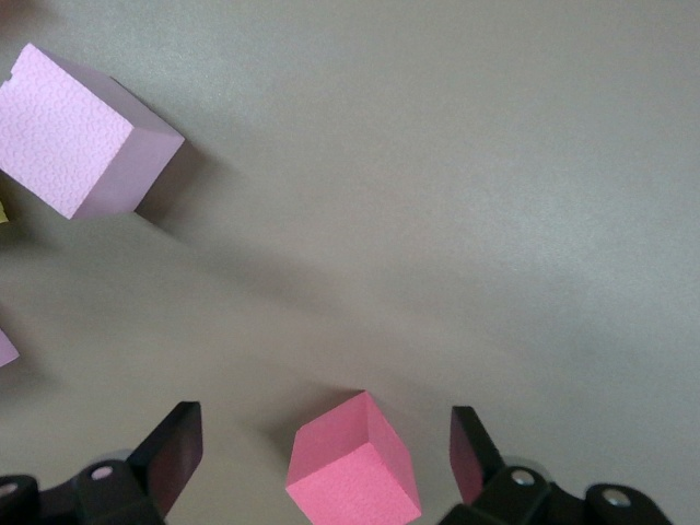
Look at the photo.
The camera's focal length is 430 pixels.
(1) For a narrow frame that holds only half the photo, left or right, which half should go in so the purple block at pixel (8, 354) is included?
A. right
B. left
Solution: B
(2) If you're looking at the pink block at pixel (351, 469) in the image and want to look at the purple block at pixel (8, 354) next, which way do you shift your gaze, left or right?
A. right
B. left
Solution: B
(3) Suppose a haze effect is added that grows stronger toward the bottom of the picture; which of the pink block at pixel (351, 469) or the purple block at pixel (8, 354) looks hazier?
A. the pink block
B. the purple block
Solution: A
